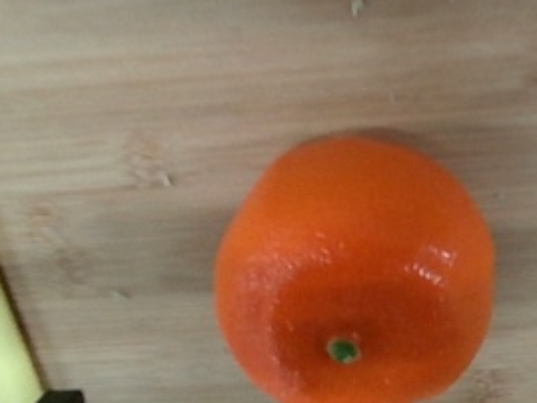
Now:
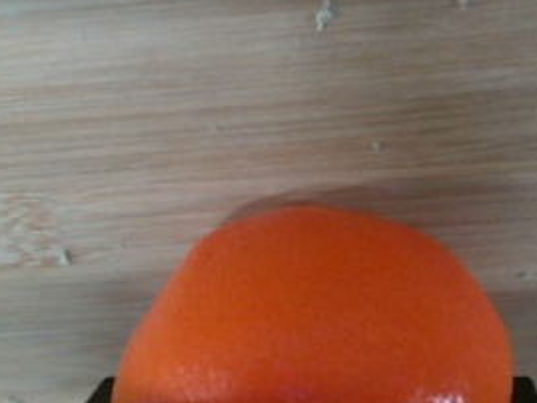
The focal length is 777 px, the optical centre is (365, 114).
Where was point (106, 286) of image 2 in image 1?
[196, 202]
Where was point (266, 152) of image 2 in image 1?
[315, 102]
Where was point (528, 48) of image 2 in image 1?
[497, 29]
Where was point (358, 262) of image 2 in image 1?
[380, 168]
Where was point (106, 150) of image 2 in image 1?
[203, 100]
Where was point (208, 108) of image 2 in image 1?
[275, 70]
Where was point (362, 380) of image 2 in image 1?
[384, 236]
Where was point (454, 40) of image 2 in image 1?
[446, 23]
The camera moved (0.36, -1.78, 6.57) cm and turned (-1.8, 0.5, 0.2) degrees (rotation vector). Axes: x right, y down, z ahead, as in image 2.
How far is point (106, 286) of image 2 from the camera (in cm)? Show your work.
In image 1: (196, 202)
Lens distortion: small
With the camera's turn undone = (196, 202) rotated by (1.8, -0.5, -0.2) degrees = (190, 178)
Disparity in y = 178 − 286 = -108 px
Pixels from centre = 178 − 114 = 64 px
Depth = (focal length × move down − pixels from centre × move ahead) / disparity = (777 × (-1.78) − 64 × 6.57) / (-108) = (-1383.06 − 420.48) / (-108) = -1803.54 / (-108) = 16.7 cm
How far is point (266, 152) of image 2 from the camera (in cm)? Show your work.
In image 1: (315, 102)
Lens distortion: small
With the camera's turn undone = (315, 102) rotated by (1.8, -0.5, -0.2) degrees = (308, 78)
Disparity in y = 78 − 152 = -74 px
Pixels from centre = 78 − 114 = -36 px
Depth = (focal length × move down − pixels from centre × move ahead) / disparity = (777 × (-1.78) − (-36) × 6.57) / (-74) = (-1383.06 − (-236.52)) / (-74) = -1146.54 / (-74) = 15.5 cm
